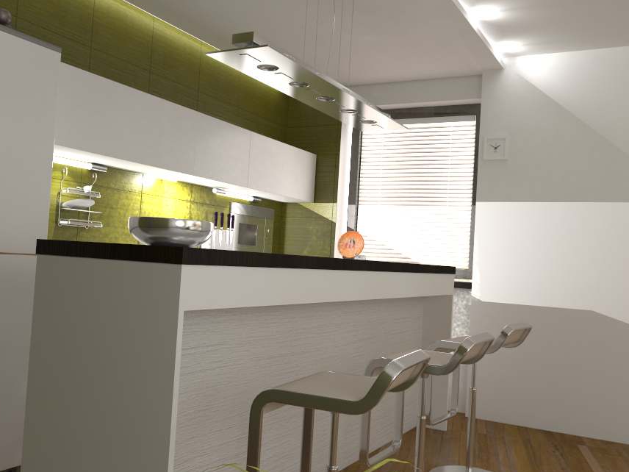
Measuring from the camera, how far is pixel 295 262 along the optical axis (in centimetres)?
258

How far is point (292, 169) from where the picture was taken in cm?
548

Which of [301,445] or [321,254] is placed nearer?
[301,445]

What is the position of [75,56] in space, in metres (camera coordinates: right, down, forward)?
(-1.42, -1.06, 3.84)

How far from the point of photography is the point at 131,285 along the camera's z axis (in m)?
2.07

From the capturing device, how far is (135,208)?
14.2ft

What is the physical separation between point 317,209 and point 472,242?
54.6 inches

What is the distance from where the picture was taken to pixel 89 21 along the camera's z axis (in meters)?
3.93

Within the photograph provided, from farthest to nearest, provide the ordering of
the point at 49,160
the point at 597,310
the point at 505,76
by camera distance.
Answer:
the point at 505,76 > the point at 597,310 > the point at 49,160

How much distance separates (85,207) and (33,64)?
1106 millimetres

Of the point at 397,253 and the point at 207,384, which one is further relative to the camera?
the point at 397,253

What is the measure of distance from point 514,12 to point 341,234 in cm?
243

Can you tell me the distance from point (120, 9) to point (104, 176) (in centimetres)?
107

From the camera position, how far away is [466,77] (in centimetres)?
525

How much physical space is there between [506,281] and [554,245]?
43 cm

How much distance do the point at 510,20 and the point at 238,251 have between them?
115 inches

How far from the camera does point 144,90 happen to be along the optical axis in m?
4.36

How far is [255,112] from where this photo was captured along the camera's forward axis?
5547mm

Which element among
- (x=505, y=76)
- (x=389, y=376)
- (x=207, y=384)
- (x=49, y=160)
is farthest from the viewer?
(x=505, y=76)

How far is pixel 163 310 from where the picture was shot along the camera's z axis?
200 centimetres

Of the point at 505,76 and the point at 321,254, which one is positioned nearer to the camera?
the point at 505,76

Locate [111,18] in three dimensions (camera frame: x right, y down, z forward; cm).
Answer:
(-128, -137, 408)

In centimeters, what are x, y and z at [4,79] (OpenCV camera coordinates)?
(-140, -70, 292)
